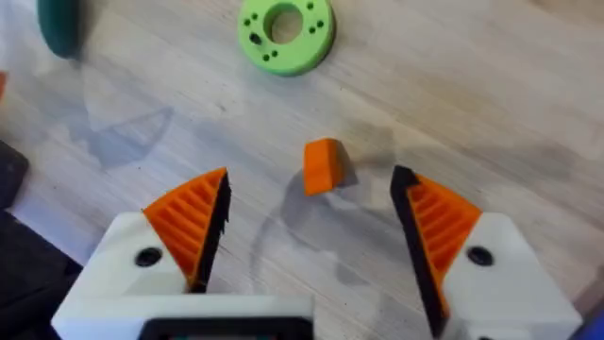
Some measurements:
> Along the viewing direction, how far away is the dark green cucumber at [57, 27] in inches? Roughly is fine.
About 14 in.
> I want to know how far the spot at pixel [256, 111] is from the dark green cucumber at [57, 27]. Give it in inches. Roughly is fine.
About 9 in.
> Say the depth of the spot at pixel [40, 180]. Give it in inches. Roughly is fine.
About 16 in.
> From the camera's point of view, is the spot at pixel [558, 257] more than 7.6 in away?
Yes.
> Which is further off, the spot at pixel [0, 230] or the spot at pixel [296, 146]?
The spot at pixel [0, 230].
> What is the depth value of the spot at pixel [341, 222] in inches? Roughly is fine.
About 13 in.
